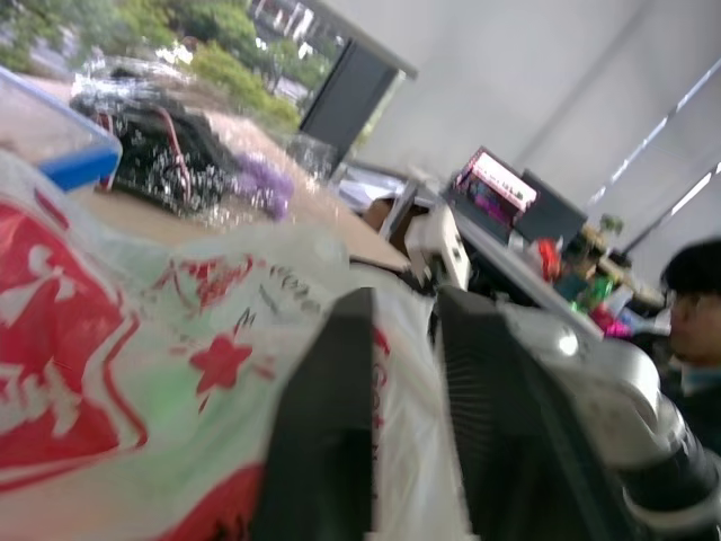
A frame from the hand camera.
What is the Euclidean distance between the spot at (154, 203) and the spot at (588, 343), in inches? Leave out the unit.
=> 15.7
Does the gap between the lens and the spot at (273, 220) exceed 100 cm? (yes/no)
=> No.
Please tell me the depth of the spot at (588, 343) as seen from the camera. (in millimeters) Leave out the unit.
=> 276
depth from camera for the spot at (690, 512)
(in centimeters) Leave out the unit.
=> 27.0
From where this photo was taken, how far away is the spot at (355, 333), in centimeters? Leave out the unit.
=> 7.9
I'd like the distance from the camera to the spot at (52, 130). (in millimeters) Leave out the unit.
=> 325
